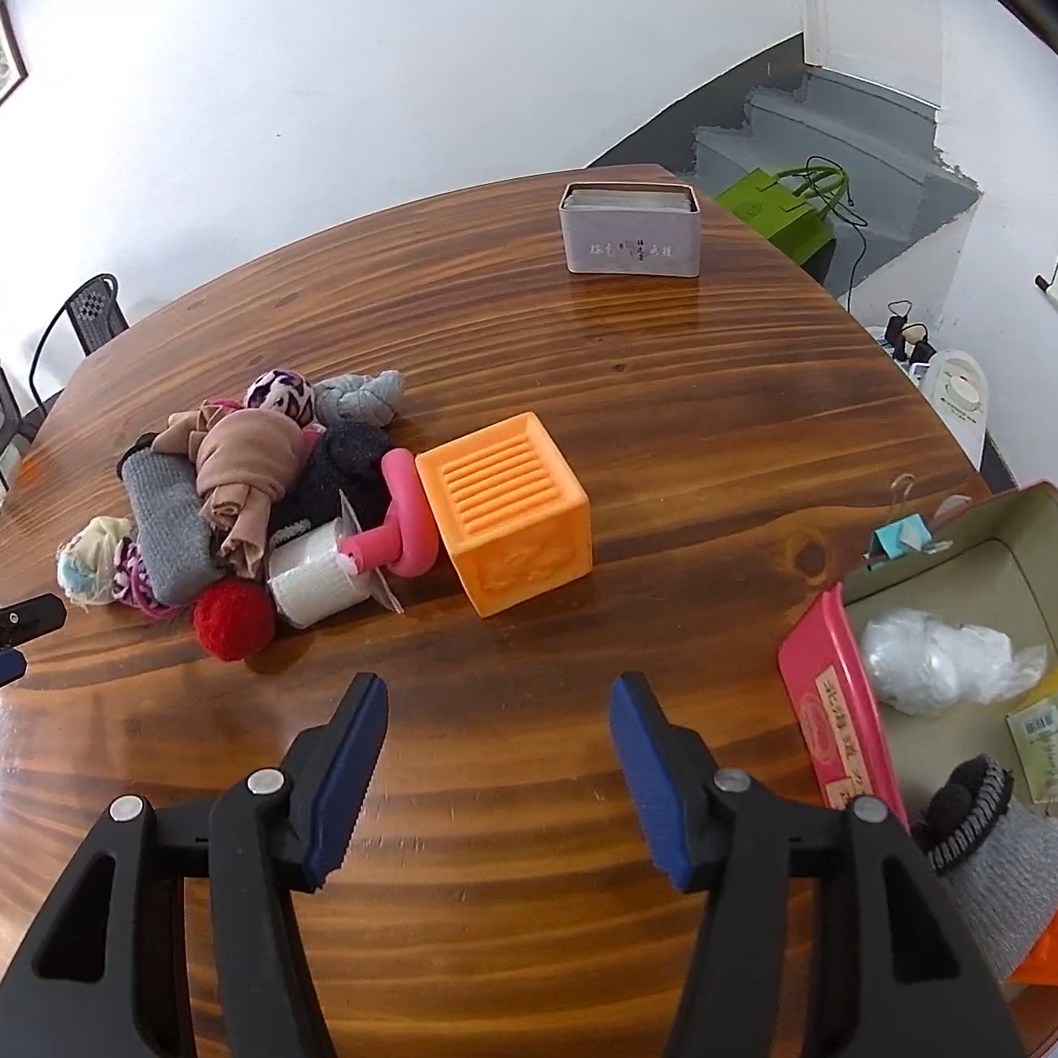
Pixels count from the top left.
- If your gaze crosses the photo side to side and lands on the orange cube at (x=509, y=504) earlier than the grey sock at (x=174, y=548), which edge is it heading toward, right or left?
A) right B) left
- B
- Counting pixel columns from the left edge, does the grey sock at (x=174, y=548) sit in a lower-numbered column than the orange cube at (x=509, y=504)?
A) no B) yes
- B
